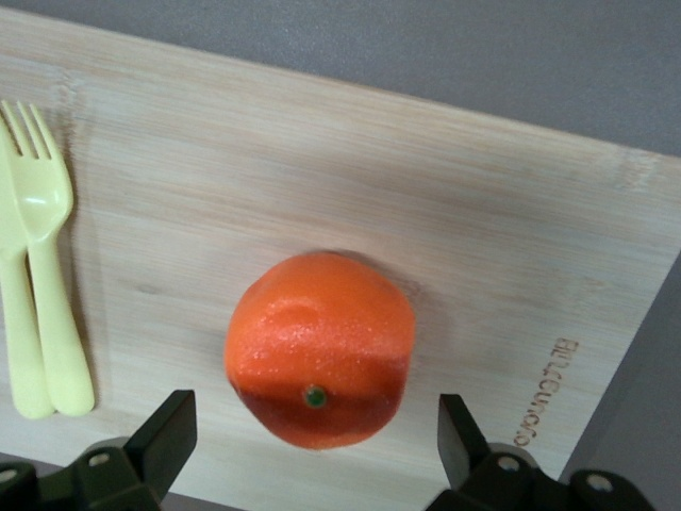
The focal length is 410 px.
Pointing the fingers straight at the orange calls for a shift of 0.2 cm right and 3.9 cm up.
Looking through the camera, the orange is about 14.1 cm away.
